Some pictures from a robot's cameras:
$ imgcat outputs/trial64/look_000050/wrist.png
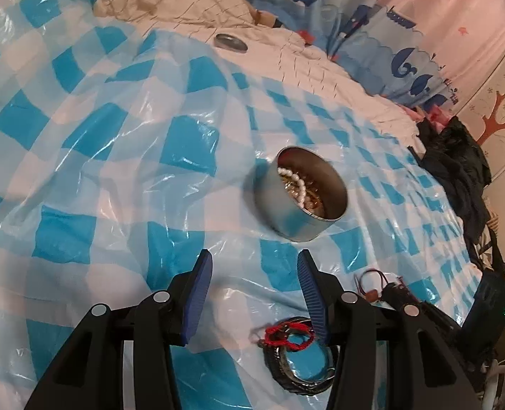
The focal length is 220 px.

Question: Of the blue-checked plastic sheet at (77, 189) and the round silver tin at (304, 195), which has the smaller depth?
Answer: The blue-checked plastic sheet.

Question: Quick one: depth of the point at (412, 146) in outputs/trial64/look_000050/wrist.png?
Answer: 30.5in.

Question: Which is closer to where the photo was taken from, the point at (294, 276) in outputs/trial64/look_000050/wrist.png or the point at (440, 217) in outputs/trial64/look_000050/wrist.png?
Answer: The point at (294, 276) in outputs/trial64/look_000050/wrist.png.

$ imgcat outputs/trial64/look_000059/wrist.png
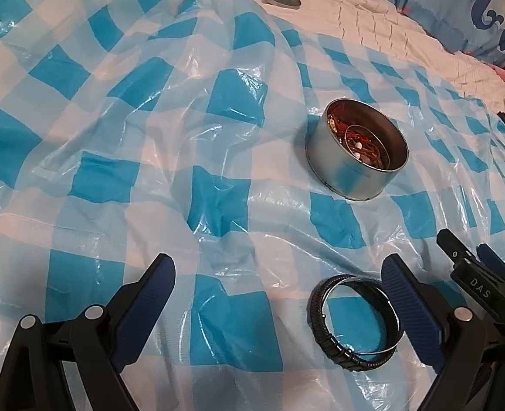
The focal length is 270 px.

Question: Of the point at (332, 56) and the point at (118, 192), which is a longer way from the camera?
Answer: The point at (332, 56).

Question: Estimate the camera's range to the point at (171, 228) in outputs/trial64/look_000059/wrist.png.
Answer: 6.9in.

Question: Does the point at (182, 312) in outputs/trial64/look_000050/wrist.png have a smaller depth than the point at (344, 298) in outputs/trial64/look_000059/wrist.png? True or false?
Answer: True.

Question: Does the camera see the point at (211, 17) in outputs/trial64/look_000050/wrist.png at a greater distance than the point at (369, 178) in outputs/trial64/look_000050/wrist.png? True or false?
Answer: True.

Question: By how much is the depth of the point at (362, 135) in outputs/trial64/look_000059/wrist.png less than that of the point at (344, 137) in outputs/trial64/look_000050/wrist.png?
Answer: 5.0in.

